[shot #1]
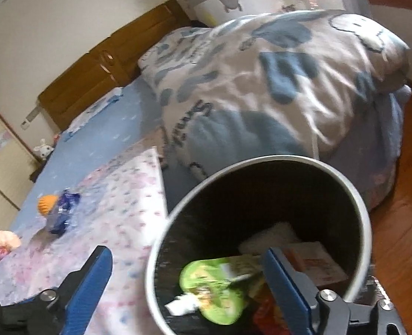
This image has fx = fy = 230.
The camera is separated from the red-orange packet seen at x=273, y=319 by 197 millimetres.
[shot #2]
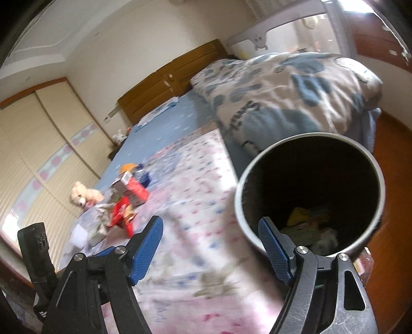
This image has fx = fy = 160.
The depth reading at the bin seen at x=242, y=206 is 202 millimetres.
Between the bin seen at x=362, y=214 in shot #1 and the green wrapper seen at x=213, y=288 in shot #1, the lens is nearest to the bin.
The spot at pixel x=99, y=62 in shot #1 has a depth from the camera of 1947 millimetres.
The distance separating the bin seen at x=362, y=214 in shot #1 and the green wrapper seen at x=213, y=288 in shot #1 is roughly 149 millimetres.
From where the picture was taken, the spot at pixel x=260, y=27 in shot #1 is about 578 millimetres away.
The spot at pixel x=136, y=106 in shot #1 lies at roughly 1221 millimetres from the camera.
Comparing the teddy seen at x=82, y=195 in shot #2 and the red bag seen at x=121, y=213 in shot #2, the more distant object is the teddy.
